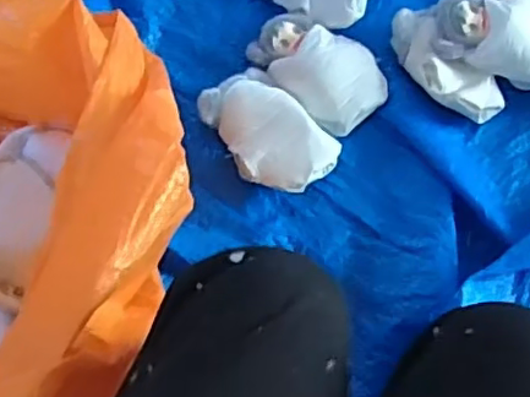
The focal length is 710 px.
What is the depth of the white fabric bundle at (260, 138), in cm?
91.0
